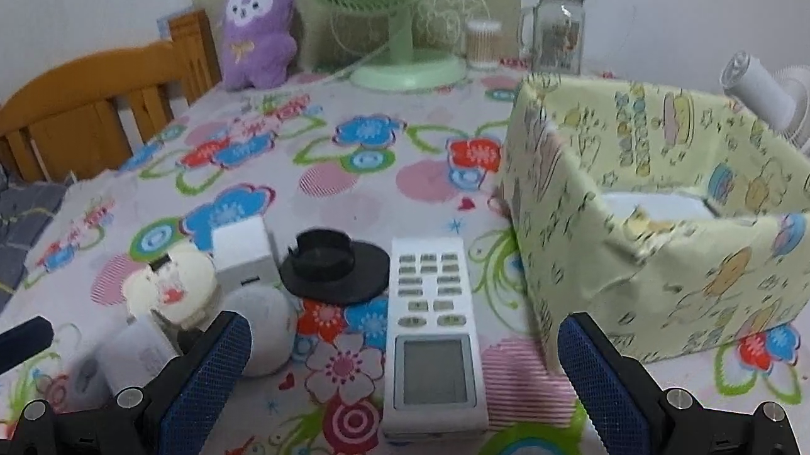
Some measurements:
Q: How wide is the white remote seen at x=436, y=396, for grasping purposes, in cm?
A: 4.2
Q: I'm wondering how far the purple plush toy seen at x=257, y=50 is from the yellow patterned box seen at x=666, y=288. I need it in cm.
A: 58.9
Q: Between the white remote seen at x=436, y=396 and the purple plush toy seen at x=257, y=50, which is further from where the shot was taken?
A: purple plush toy
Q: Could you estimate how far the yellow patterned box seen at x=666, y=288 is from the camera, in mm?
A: 112
